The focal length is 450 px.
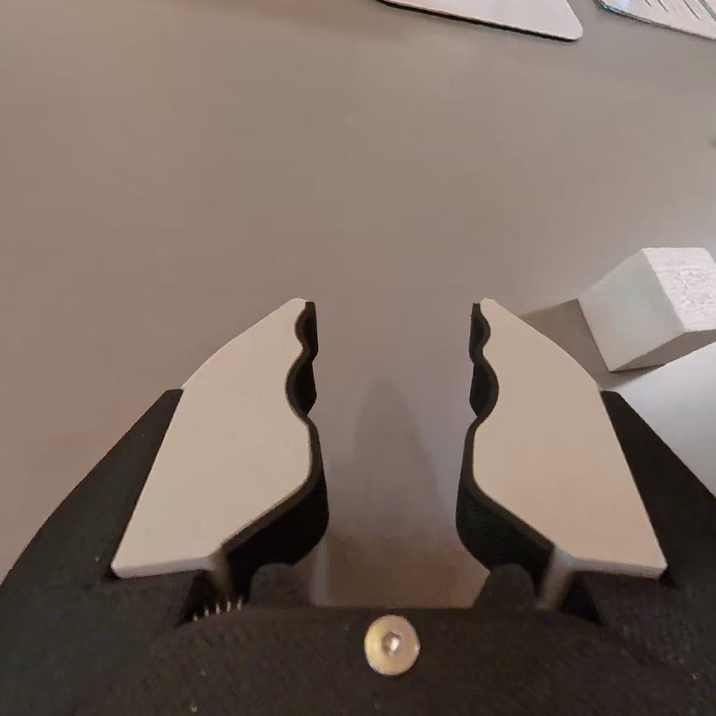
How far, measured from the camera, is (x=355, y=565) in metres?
0.169

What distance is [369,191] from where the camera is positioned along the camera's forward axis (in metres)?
0.245

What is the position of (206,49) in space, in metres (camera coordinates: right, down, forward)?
(-0.084, -0.175, 0.257)

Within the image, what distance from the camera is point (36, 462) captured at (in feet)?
0.526

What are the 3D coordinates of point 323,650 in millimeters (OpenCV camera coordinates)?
(-3, 32, 52)

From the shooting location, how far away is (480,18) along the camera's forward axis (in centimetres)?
34.5

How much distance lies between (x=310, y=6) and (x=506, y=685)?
14.73 inches

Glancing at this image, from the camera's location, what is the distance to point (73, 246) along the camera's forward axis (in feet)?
0.633

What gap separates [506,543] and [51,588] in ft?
0.206

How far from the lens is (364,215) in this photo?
23.7 cm

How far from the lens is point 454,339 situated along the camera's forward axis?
0.720ft

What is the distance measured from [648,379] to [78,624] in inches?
10.55

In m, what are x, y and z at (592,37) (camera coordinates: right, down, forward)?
(0.225, -0.305, 0.395)

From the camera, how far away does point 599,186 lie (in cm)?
30.1

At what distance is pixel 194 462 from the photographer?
80mm

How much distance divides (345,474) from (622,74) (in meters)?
0.439
